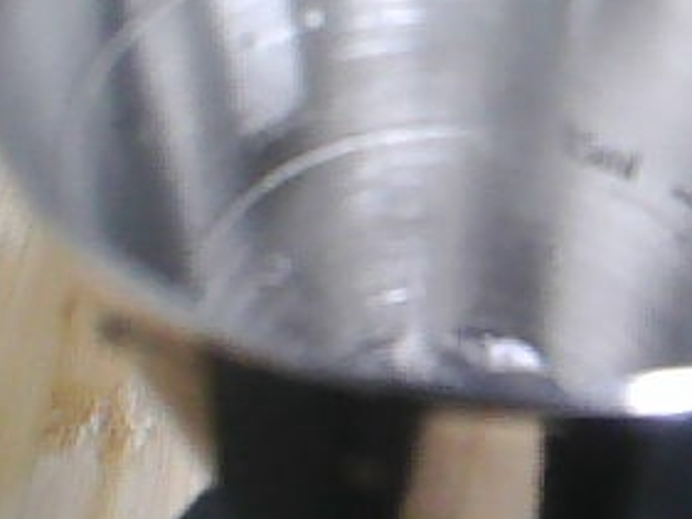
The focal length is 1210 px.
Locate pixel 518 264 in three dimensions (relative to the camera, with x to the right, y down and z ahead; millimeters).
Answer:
(18, 1, 126)

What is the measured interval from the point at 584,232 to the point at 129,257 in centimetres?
4.9

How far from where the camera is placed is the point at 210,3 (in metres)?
0.096

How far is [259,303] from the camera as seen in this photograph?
0.117 m

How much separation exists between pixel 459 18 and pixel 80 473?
0.451 feet

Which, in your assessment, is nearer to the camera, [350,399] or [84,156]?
[350,399]

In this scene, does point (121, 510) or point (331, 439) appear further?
point (121, 510)

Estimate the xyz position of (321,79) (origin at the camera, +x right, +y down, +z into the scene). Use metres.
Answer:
(-0.002, -0.016, 0.108)

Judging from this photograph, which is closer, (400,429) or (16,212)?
(400,429)

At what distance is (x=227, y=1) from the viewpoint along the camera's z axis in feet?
0.319

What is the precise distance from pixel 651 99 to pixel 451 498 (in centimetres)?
6.1

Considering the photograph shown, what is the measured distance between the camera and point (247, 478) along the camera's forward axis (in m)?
0.063

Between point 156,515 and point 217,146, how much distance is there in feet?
0.412

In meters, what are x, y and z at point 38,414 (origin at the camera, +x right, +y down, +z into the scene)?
(-0.054, 0.027, 0.228)

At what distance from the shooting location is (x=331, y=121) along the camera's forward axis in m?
0.112

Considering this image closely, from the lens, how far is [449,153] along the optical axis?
119 mm

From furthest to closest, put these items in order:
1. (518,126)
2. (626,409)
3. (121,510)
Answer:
(121,510)
(518,126)
(626,409)

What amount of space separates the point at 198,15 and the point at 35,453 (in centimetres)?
14.3

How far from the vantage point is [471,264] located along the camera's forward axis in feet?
0.416

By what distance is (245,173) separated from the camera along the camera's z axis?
109mm

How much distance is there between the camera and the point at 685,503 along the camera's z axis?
0.194 ft

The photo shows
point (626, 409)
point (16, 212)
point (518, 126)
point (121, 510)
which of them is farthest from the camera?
point (16, 212)

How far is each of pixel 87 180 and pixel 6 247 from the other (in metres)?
0.179
